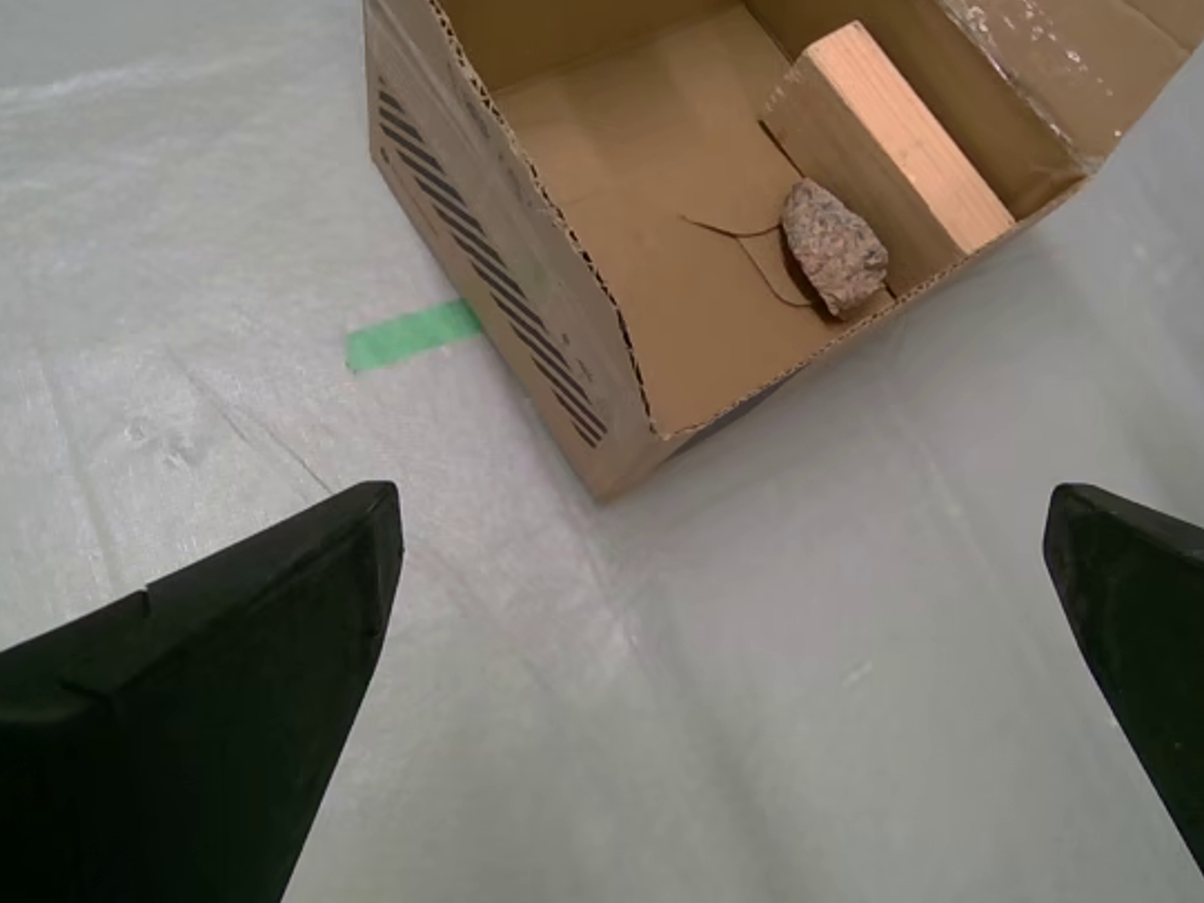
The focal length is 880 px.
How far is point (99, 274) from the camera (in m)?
0.369
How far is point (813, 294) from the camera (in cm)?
44.8
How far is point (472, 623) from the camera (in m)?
0.359
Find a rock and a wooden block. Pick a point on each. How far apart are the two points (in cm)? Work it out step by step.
Rock: at (842, 259), depth ≈ 42.9 cm
Wooden block: at (853, 125), depth ≈ 41.8 cm
Offset in the image plane ≈ 6.2 cm
Depth offset = 42.9 - 41.8 = 1.1 cm
Straight-line distance = √(offset in the image plane² + depth offset²) = √(6.2² + 1.1²) = 6.3 cm
